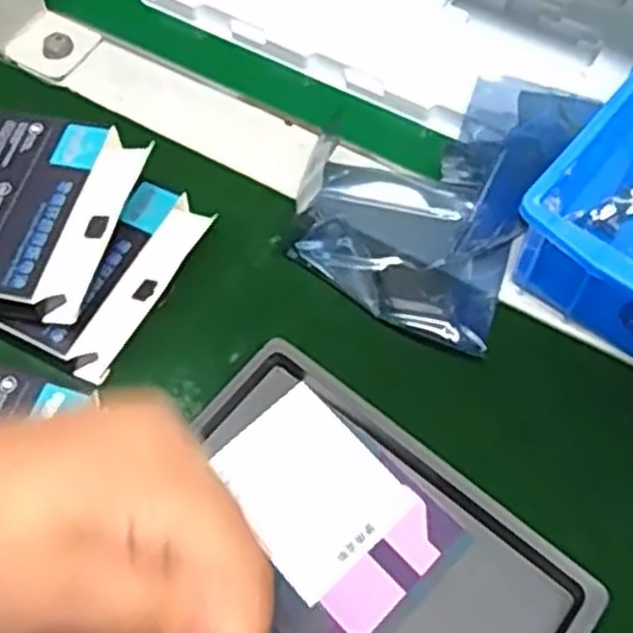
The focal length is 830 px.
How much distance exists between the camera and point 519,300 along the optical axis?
388 mm

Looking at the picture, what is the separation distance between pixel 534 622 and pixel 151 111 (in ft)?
1.002

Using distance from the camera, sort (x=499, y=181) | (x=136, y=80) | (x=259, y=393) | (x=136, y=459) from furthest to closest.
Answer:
(x=136, y=80) → (x=499, y=181) → (x=259, y=393) → (x=136, y=459)

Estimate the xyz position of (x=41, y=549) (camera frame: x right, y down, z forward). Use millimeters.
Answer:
(-66, 55, 208)

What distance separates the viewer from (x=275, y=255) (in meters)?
0.398

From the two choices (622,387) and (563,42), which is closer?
(622,387)

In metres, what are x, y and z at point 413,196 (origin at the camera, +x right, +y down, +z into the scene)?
(0.048, -0.060, 0.411)

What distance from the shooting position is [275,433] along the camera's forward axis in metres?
0.345

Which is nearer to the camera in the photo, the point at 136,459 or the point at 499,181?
the point at 136,459

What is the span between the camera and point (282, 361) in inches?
13.88

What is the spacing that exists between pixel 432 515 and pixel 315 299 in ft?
0.376

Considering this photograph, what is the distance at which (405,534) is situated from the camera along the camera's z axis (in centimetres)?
32.6

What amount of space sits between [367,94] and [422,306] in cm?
13.4

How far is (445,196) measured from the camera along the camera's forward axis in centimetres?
40.9

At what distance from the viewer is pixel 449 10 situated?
0.470 m

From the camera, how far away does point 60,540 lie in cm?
20.8

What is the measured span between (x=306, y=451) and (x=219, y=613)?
127mm

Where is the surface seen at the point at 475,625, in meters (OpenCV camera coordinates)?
(0.057, 0.109, 0.311)

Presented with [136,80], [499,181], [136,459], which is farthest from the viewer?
[136,80]

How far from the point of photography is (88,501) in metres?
0.210

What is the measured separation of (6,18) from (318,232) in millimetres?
224

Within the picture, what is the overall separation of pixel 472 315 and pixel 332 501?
0.106 meters

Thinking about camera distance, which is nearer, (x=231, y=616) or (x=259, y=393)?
(x=231, y=616)
